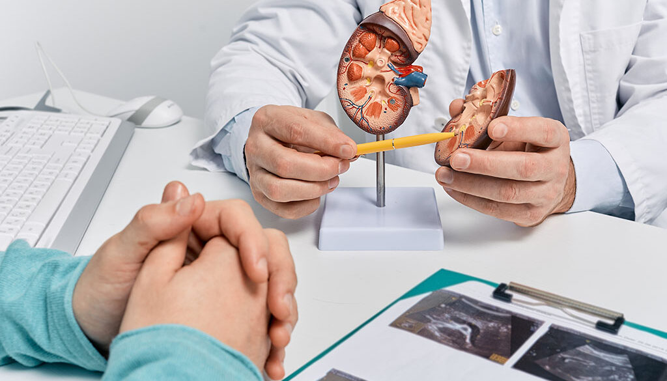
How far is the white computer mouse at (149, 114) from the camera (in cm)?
134.2
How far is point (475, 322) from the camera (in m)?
0.619
